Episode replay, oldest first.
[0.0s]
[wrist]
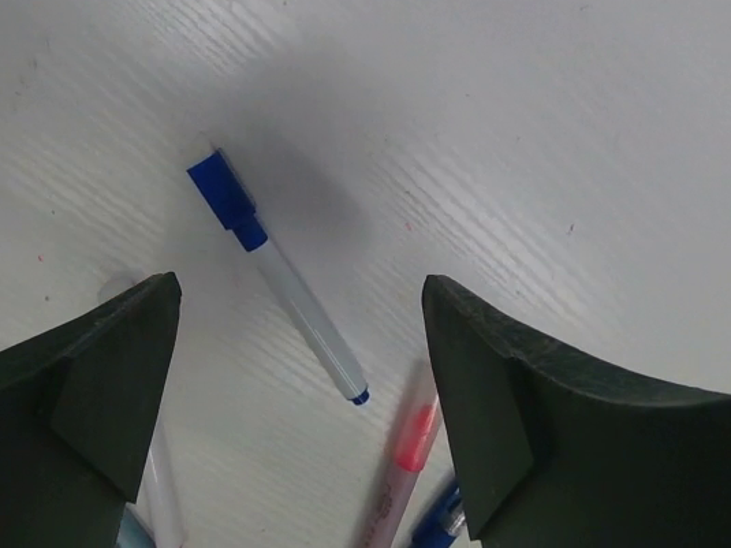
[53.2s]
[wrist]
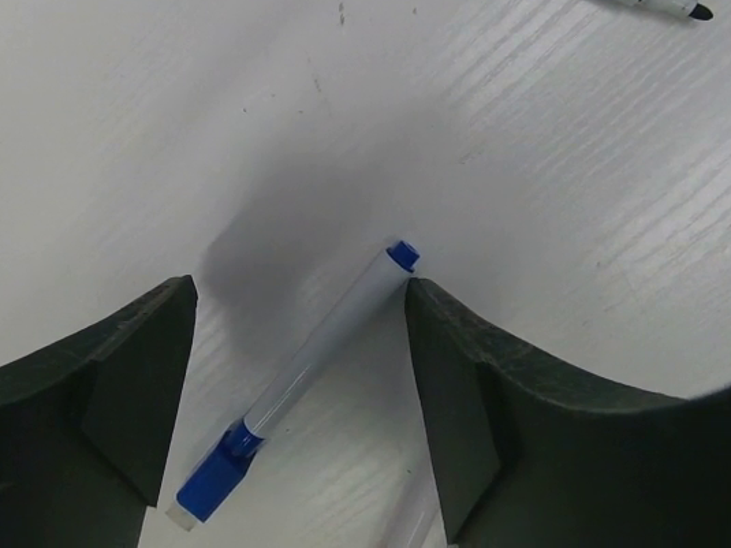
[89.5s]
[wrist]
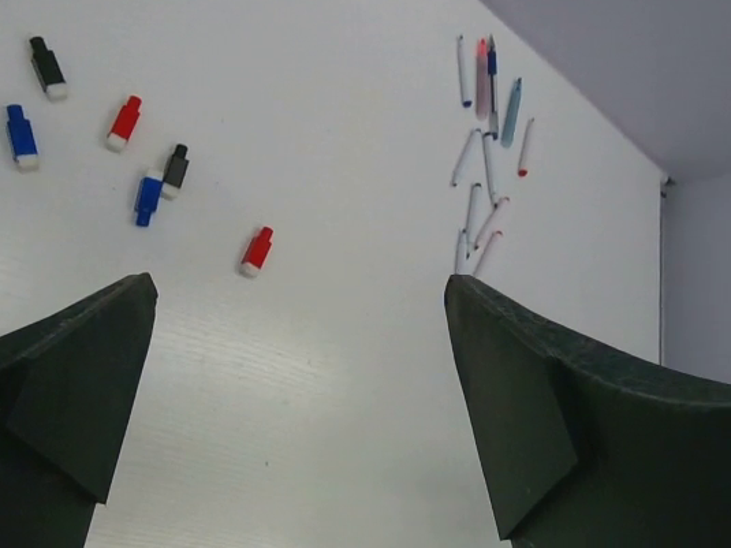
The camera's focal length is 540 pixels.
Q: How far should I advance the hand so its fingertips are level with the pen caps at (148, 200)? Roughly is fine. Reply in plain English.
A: I'd say 0.16 m.
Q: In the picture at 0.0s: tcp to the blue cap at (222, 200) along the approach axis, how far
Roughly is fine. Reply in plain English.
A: I'd say 0.03 m.
